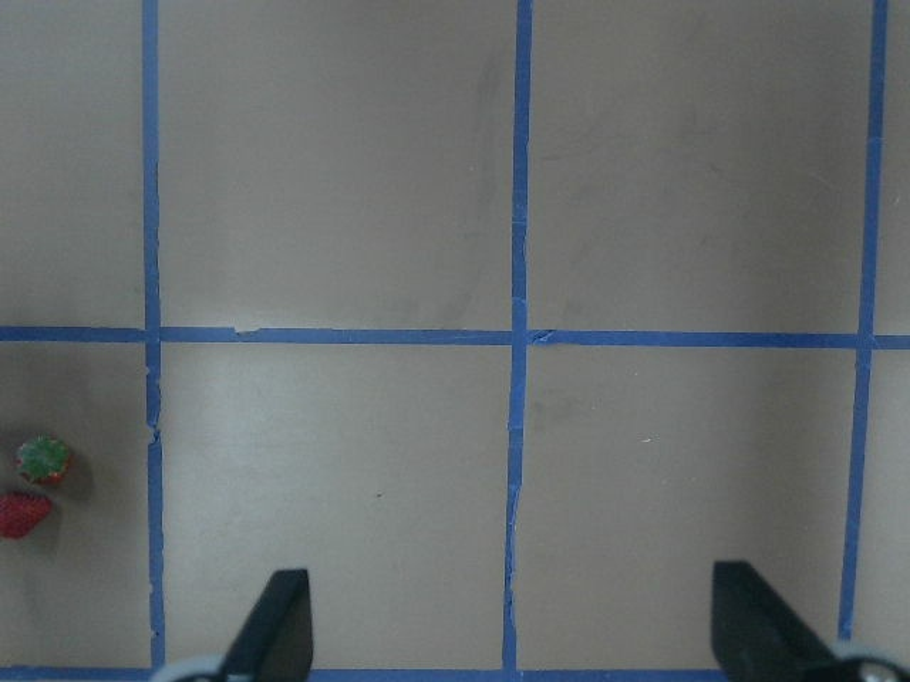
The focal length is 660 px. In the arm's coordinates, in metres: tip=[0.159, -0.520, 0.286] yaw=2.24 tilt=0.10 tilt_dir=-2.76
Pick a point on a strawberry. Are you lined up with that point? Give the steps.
Strawberry: pixel (23, 510)
Going straight down, the gripper lands at: (468, 424)
Offset right in the image: about -0.289 m
Offset up in the image: about -0.047 m
Image right, in the arm's axes = (cos(yaw), sin(yaw)) = (cos(2.24), sin(2.24)) = (-0.620, 0.784)
Image up, in the arm's axes = (-sin(yaw), cos(yaw)) = (-0.784, -0.620)
Move = offset right * image right + offset up * image up = -0.289 * (-0.620, 0.784) + (-0.047) * (-0.784, -0.620) = (0.216, -0.197) m
New position = tip + move = (0.159, -0.520) + (0.216, -0.197) = (0.375, -0.717) m
Length of the move = sqrt(0.216^2 + (-0.197)^2) = 0.292 m
Lined up (within 0.02 m)? 0.292 >= 0.02, so no
